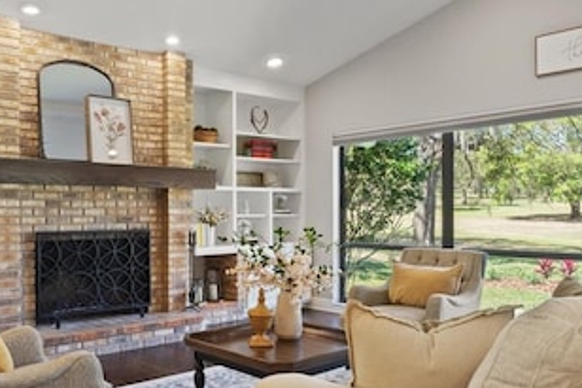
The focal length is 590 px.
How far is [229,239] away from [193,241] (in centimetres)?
53

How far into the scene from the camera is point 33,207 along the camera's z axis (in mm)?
4860

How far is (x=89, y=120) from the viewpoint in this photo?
5.13 metres

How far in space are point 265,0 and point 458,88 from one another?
193 cm

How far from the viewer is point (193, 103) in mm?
6350

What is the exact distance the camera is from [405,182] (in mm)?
6443

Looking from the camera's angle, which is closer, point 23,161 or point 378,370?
point 378,370

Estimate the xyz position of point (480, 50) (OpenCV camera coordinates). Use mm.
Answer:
(1665, -1257, 5491)

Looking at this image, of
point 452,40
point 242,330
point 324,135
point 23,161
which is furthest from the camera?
point 324,135

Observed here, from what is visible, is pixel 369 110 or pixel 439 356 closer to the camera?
pixel 439 356

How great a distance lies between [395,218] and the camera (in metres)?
6.53

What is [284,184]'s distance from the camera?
7.22 meters

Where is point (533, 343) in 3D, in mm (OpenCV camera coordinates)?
(543, 340, 1354)

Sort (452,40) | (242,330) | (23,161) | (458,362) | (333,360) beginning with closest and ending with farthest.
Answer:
1. (458,362)
2. (333,360)
3. (242,330)
4. (23,161)
5. (452,40)

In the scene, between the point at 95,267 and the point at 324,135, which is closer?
the point at 95,267

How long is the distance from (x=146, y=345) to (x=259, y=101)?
3.29m

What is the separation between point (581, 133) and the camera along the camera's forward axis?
514 cm

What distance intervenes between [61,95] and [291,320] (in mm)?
3140

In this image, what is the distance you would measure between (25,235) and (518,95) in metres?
4.33

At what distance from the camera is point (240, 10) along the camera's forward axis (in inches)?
206

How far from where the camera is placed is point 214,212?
622cm

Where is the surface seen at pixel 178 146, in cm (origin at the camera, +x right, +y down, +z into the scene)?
(-110, -45, 570)

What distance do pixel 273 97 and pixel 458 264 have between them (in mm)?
3128
